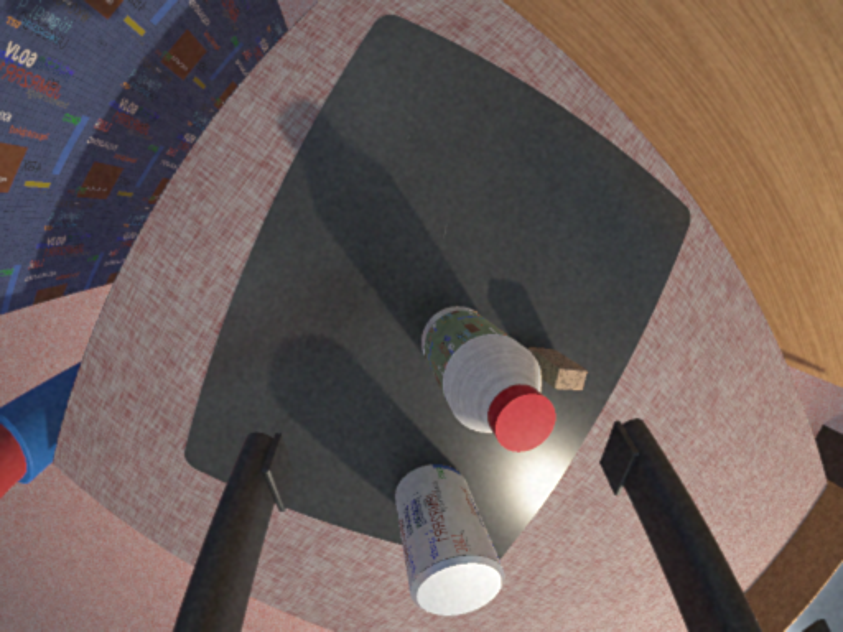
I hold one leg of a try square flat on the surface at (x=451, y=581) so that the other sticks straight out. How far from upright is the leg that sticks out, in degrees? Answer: 0
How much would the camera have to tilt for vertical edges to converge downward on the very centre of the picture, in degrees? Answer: 14
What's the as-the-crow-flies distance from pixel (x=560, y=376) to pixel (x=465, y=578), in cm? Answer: 15.6
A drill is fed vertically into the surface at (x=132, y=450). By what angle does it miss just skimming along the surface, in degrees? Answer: 90
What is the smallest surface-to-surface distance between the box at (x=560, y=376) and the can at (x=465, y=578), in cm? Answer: 11.1
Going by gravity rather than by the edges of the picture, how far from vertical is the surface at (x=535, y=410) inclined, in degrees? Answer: 90
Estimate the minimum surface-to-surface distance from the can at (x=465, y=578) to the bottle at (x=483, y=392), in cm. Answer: 8.4
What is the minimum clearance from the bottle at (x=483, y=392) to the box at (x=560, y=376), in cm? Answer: 3.6
